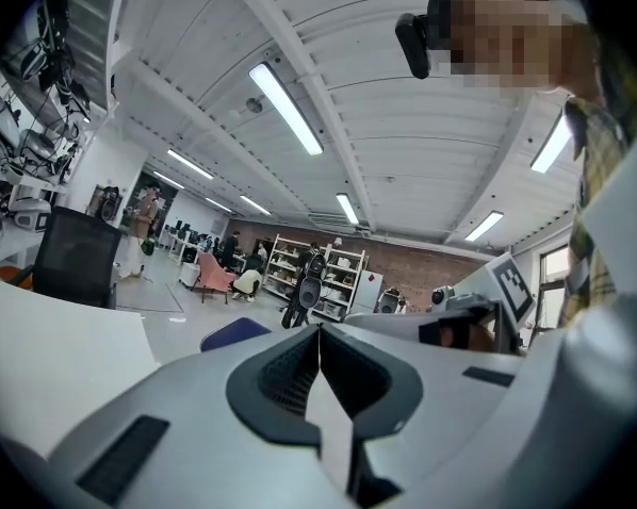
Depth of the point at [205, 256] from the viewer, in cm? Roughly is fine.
The depth is 246 centimeters.
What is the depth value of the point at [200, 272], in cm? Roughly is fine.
Looks like 249 centimeters.
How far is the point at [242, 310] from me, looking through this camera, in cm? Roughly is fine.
Depth: 281 centimeters.
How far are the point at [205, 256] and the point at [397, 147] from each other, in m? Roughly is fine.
Best guess: 3.41 meters.
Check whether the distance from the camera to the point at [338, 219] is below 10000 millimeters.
yes
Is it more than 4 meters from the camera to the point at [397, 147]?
no
